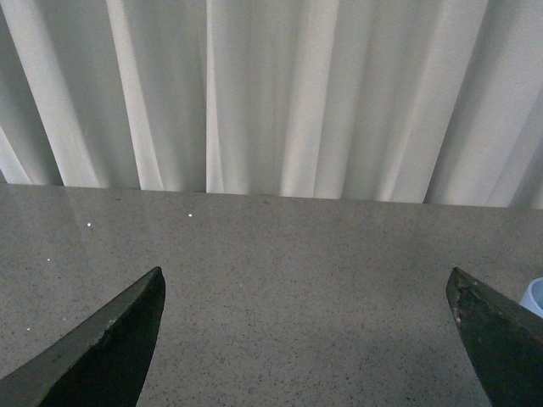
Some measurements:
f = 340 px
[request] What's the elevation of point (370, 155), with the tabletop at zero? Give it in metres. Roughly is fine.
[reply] It's 0.09 m up.
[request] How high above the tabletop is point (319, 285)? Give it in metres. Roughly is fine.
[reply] Its height is 0.00 m.
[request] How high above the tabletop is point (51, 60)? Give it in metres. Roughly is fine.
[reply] It's 0.25 m up.
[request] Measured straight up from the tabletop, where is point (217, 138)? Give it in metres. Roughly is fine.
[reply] Its height is 0.12 m.
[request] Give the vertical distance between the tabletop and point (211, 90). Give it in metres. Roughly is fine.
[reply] It's 0.21 m up.
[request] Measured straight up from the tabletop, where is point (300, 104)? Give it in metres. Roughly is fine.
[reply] It's 0.19 m up.
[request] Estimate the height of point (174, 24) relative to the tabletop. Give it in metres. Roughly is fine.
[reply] Its height is 0.30 m.
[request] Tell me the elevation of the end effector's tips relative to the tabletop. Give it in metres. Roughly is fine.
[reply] The tips are 0.27 m up.
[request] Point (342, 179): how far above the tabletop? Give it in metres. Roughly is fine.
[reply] It's 0.04 m up.
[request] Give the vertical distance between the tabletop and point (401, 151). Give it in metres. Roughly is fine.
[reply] It's 0.11 m up.
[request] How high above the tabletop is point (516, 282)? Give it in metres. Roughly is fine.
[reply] It's 0.00 m up.
